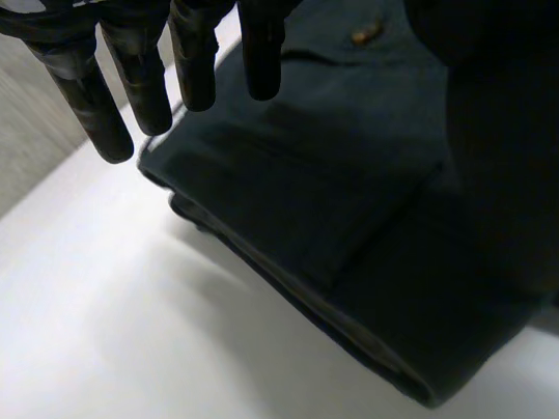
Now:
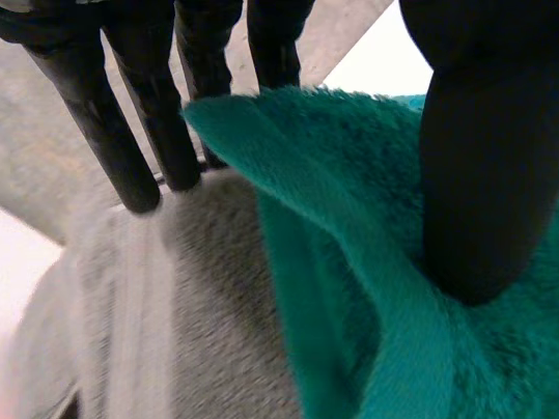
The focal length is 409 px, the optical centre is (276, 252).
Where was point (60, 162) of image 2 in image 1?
out of view
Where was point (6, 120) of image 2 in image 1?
out of view
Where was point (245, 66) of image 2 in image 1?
out of view
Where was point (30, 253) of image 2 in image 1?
out of view
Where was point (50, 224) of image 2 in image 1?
out of view
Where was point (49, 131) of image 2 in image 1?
out of view
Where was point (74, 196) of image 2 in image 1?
out of view
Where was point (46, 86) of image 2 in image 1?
out of view
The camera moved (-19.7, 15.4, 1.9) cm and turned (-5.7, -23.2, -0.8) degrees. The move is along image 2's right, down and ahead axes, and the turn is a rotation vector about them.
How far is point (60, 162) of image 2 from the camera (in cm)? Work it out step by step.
Match in image 1: out of view, so can't triangulate
Estimated depth ≈ 53.9 cm
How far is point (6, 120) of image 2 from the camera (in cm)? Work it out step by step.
Match in image 1: out of view, so can't triangulate
Estimated depth ≈ 50.4 cm
